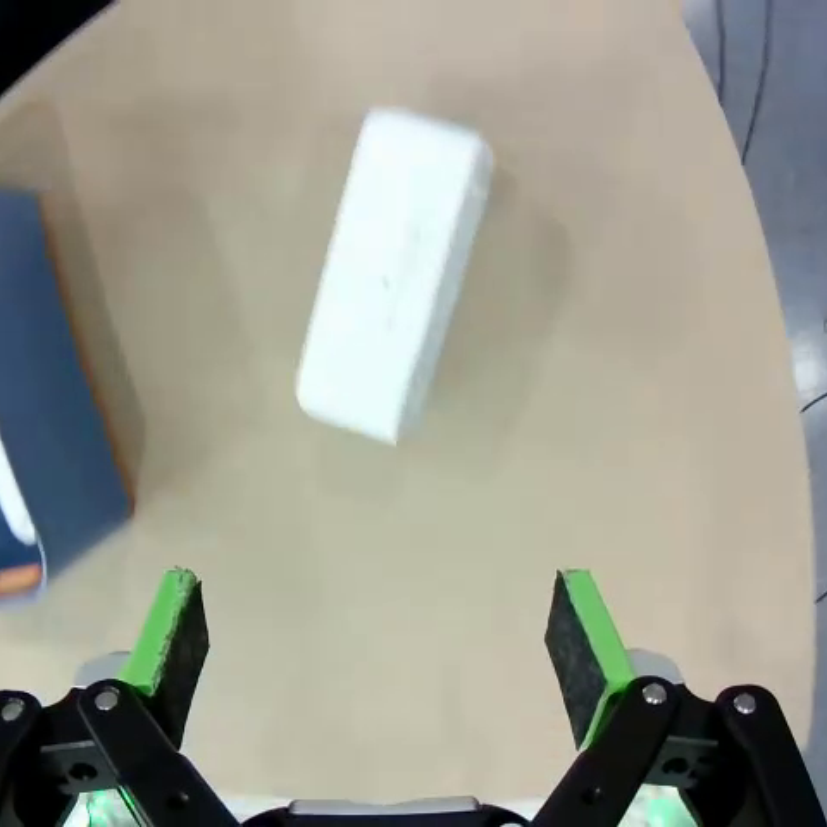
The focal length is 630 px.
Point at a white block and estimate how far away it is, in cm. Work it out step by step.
Pixel: (397, 324)
Edge pixels: (350, 429), (436, 121)
Apparent span = sqrt((436 - 350)^2 + (429 - 121)^2) = 320 px
Real span: about 13.5 cm
Depth = focal length * real span / apparent span = 630 * 13.5 / 320 = 26.6 cm
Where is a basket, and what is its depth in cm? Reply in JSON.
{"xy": [45, 397], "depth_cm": 36.2}
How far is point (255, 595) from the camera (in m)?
0.398
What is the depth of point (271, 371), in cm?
35.6
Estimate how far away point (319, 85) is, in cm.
30.7
